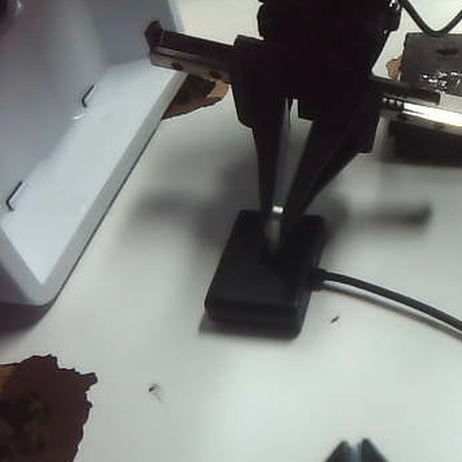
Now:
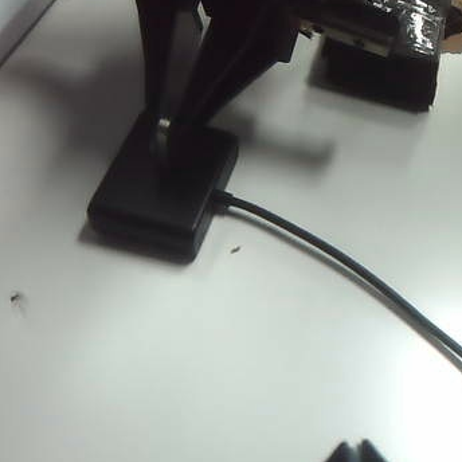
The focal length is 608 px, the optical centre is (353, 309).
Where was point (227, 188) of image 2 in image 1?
[320, 265]
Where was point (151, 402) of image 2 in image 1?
out of view
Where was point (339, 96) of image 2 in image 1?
[409, 167]
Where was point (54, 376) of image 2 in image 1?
[191, 454]
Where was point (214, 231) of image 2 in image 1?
[313, 305]
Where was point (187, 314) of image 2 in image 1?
[299, 384]
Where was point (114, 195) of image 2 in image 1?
[226, 287]
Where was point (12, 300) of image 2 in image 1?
[150, 390]
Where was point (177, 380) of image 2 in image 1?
[298, 446]
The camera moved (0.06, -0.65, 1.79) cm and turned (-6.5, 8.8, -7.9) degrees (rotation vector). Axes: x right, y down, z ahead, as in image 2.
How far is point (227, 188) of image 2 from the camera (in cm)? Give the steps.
Match in image 1: (320, 265)
Lens distortion: small
Without the rotation = (320, 265) rotated by (6.5, -8.8, 7.9) degrees = (235, 182)
Shift in x = 235 − 227 = 8 px, too small to triangulate
Estimated depth ≈ 31.5 cm
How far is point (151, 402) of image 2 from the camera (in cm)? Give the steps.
Match in image 1: out of view, so can't triangulate
Estimated depth ≈ 26.9 cm
